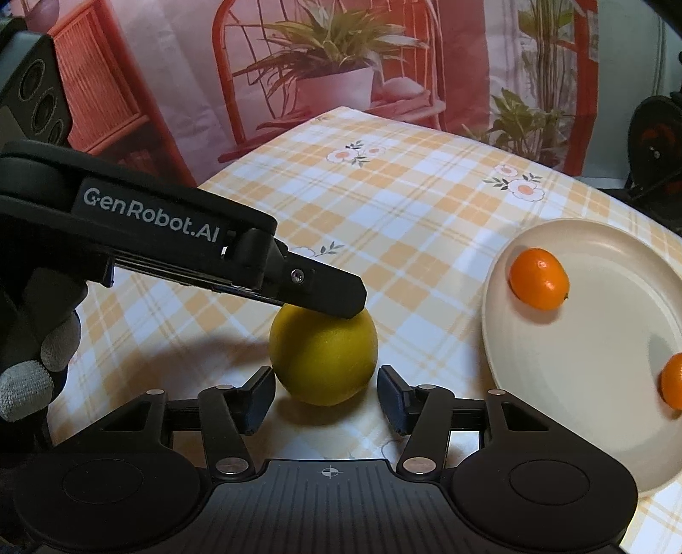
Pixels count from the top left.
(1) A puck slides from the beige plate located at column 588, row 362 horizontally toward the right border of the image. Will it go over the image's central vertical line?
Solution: no
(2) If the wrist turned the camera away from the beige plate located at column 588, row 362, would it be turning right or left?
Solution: left
